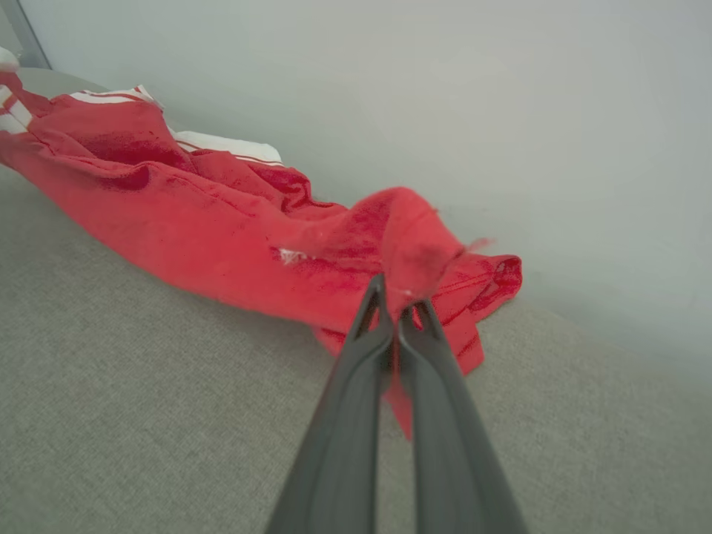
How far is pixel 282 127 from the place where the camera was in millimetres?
518

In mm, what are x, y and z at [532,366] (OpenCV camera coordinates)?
(125, 70, 247)

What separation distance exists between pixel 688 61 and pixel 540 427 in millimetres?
285

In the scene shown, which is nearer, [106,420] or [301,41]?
[106,420]

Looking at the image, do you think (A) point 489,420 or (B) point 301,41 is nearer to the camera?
(A) point 489,420

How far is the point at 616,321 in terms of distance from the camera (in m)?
0.388

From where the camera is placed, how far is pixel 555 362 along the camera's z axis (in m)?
0.251

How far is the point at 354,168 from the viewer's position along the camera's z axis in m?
0.484

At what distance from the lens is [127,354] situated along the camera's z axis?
225 mm

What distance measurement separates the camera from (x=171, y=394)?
0.211m

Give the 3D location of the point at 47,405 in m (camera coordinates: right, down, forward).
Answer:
(-0.165, 0.074, 0.203)

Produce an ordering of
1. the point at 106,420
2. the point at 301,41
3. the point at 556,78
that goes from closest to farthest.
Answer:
the point at 106,420, the point at 556,78, the point at 301,41

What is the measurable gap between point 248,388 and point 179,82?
22.50 inches

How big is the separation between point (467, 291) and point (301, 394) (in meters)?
0.134

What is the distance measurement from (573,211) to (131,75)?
753 mm

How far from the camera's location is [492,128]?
0.350 metres

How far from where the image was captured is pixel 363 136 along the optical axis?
0.447m

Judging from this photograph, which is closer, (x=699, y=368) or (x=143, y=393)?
(x=143, y=393)

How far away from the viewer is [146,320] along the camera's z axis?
9.51 inches

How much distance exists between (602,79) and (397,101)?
0.654 feet

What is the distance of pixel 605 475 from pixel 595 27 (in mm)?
319

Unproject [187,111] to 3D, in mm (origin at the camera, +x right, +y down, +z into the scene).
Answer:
(-284, -262, 629)

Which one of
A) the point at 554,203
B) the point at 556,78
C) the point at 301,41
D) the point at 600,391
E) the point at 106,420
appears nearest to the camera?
the point at 106,420
